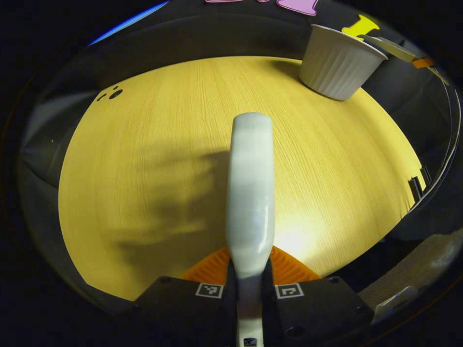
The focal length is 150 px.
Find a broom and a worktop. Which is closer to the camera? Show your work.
Broom: at (250, 193), depth ≈ 9.4 cm
Worktop: at (142, 158), depth ≈ 19.0 cm
Comparison: 9.4 < 19.0
Closer: broom
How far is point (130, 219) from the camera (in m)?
0.157
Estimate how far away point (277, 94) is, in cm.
26.8
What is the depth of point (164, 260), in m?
0.145
